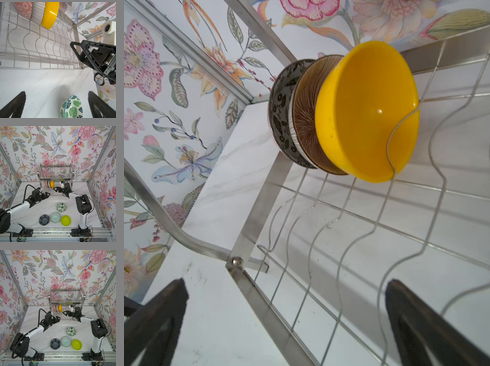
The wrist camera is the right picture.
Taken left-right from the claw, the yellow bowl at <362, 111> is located 7 centimeters to the right.
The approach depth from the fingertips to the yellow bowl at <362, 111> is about 14 centimeters.
